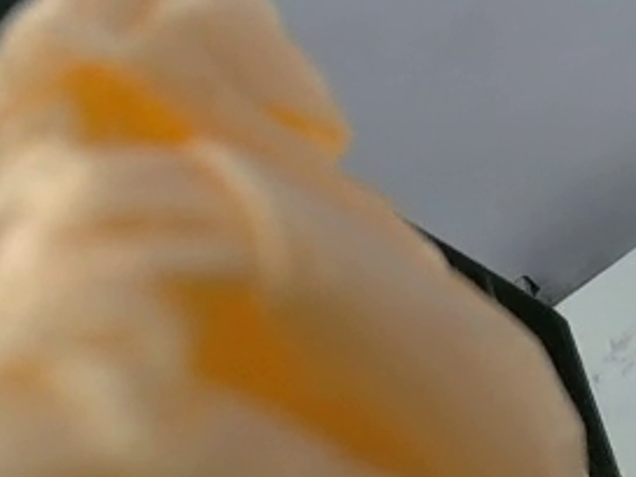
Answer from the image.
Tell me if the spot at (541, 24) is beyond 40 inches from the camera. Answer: no
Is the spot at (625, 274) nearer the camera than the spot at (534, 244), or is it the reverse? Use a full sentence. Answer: Of the spot at (625, 274) and the spot at (534, 244), the camera is closer to the spot at (625, 274).
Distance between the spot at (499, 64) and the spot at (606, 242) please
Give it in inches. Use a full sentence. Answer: The Euclidean distance from the spot at (499, 64) to the spot at (606, 242) measures 7.5 inches.
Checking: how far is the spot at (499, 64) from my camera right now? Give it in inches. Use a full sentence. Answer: The distance from the camera to the spot at (499, 64) is 28.3 inches.
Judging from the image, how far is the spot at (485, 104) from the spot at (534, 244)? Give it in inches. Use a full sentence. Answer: In the real scene, the spot at (485, 104) and the spot at (534, 244) are separated by 5.5 inches, point to point.
